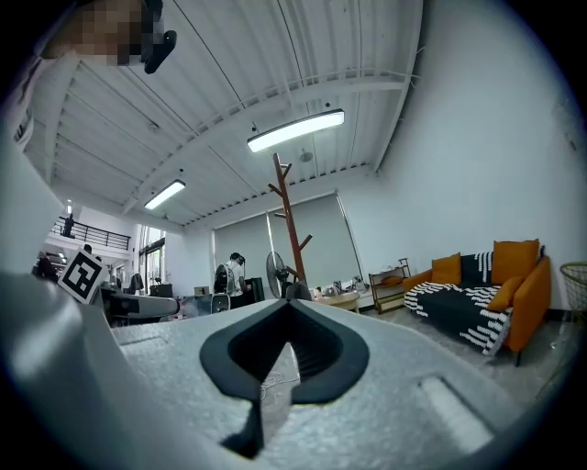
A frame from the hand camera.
Measured from the camera, the surface at (293, 228) is 63 cm away.
In this photo, of the surface at (217, 207) and the stand at (288, 220), the one closer to the camera is the stand at (288, 220).
The z-distance from the camera to the surface at (415, 169) is 157 cm.
The surface at (263, 203) is farther from the camera than the surface at (330, 165) by 58 cm.
